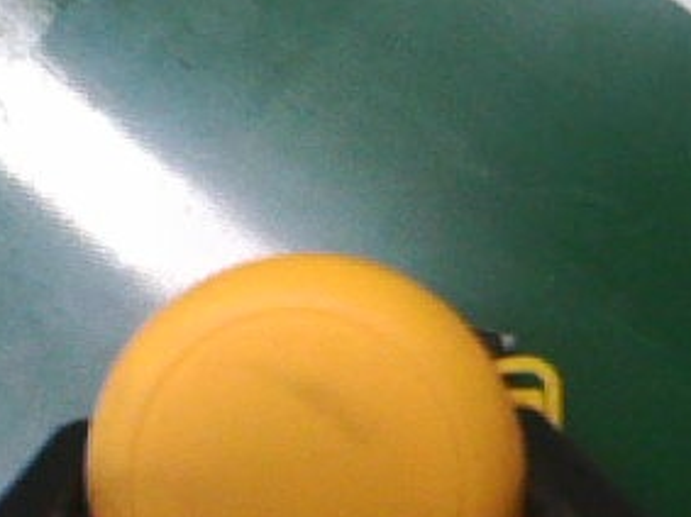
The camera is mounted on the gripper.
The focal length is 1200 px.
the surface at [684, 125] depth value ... 0.20 meters
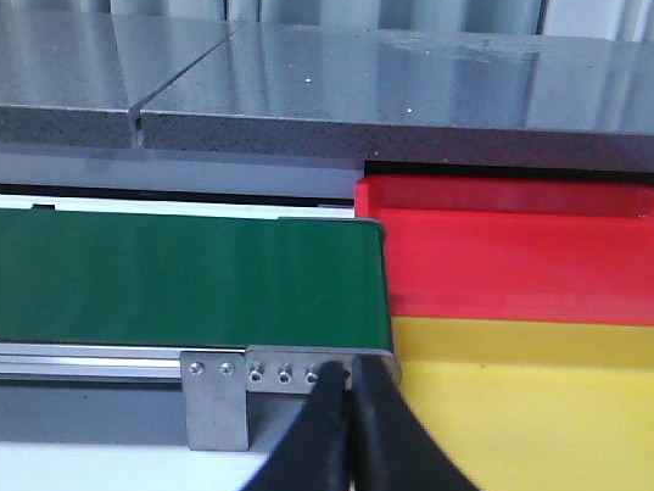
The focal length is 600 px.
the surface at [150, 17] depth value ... 1.07 meters
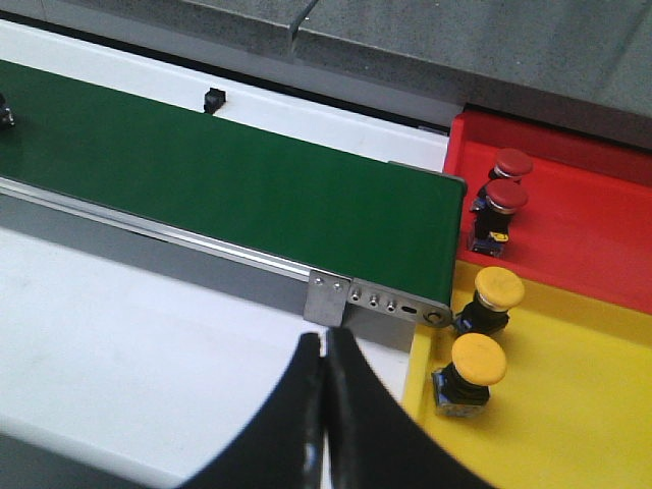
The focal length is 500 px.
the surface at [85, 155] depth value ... 0.45 meters
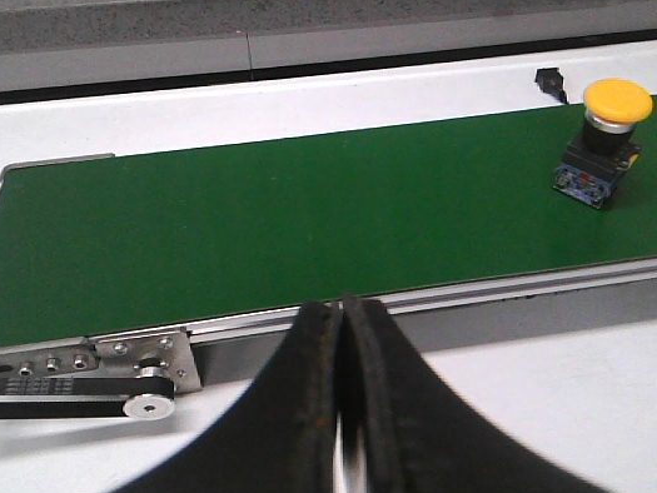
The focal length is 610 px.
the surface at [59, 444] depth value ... 0.38 meters
